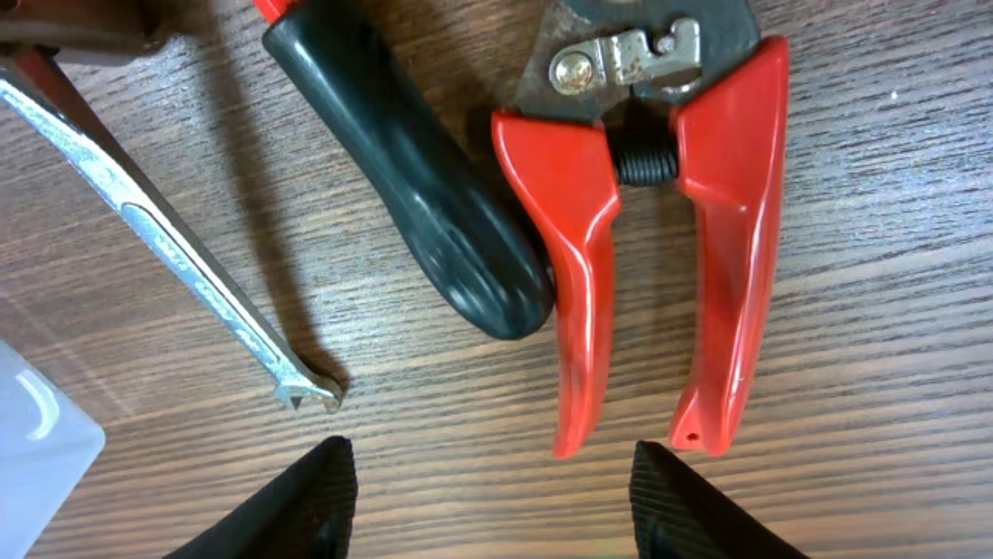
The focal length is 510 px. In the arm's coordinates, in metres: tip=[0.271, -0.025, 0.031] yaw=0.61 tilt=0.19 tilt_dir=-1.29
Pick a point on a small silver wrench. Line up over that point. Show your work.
Small silver wrench: pixel (39, 92)
Spot straight below the gripper: (503, 313)
Error right in the picture: about -0.074 m
Error up in the picture: about 0.062 m
Picture right, in the arm's axes = (cos(yaw), sin(yaw)) = (cos(0.61), sin(0.61)) = (0.820, 0.573)
Picture up, in the arm's axes = (-sin(yaw), cos(yaw)) = (-0.573, 0.820)
Move = error right * picture right + error up * picture up = -0.074 * (0.820, 0.573) + 0.062 * (-0.573, 0.820) = (-0.096, 0.008) m
Target = tip + move = (0.271, -0.025) + (-0.096, 0.008) = (0.175, -0.017) m
Distance to move = sqrt((-0.096)^2 + 0.008^2) = 0.096 m
Lined up to begin with (within 0.02 m)? 0.096 >= 0.02, so no
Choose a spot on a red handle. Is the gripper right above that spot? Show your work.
Red handle: pixel (553, 154)
Spot straight below the gripper: (503, 313)
Error right in the picture: about 0.009 m
Error up in the picture: about 0.048 m
Picture right, in the arm's axes = (cos(yaw), sin(yaw)) = (cos(0.61), sin(0.61)) = (0.820, 0.573)
Picture up, in the arm's axes = (-sin(yaw), cos(yaw)) = (-0.573, 0.820)
Move = error right * picture right + error up * picture up = 0.009 * (0.820, 0.573) + 0.048 * (-0.573, 0.820) = (-0.020, 0.045) m
Target = tip + move = (0.271, -0.025) + (-0.020, 0.045) = (0.251, 0.020) m
Distance to move = sqrt((-0.020)^2 + 0.045^2) = 0.049 m
Lined up (within 0.02 m)? 0.049 >= 0.02, so no
